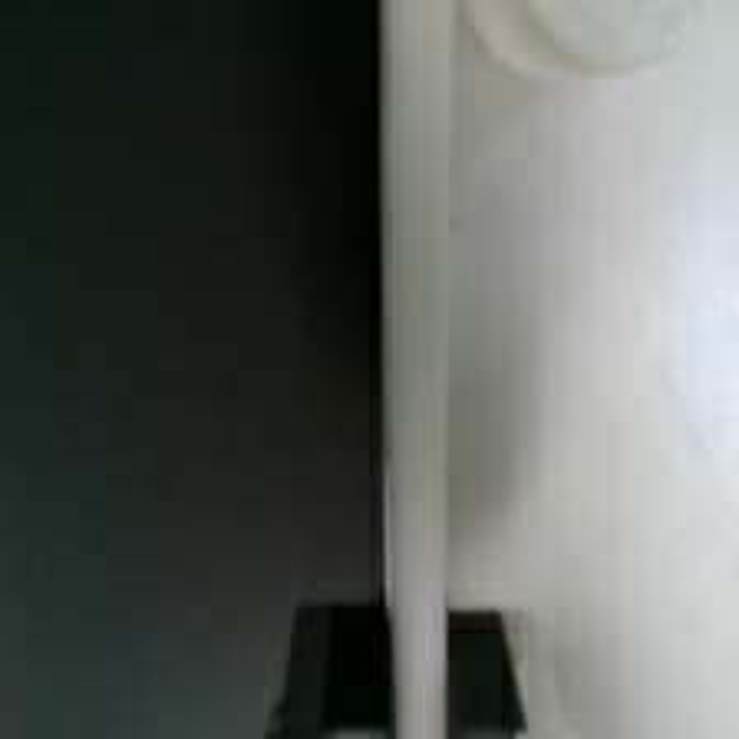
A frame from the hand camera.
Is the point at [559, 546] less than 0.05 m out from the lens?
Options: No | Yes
No
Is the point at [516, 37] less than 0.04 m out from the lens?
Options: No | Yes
No
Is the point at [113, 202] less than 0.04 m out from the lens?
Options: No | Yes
No
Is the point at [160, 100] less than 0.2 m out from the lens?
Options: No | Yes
Yes
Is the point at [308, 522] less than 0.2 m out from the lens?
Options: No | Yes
Yes
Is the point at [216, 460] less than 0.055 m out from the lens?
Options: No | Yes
No
